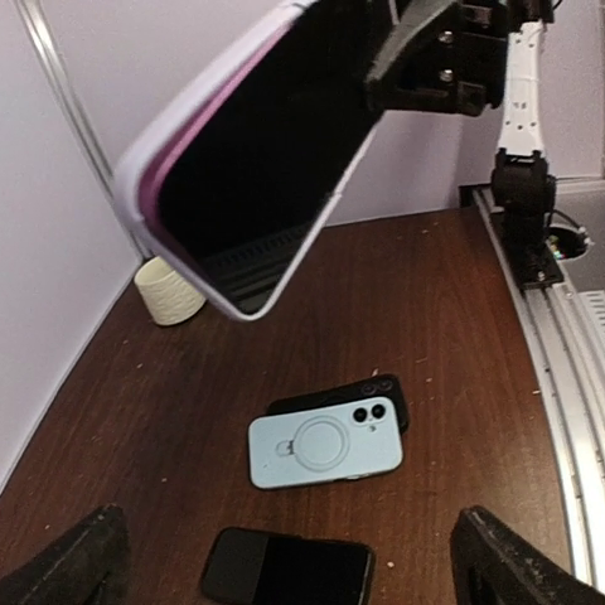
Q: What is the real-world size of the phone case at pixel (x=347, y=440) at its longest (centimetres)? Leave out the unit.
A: 15.1
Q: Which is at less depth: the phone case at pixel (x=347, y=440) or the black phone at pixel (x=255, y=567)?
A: black phone
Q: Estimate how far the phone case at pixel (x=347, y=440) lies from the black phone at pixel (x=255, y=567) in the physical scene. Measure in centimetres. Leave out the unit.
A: 14.9
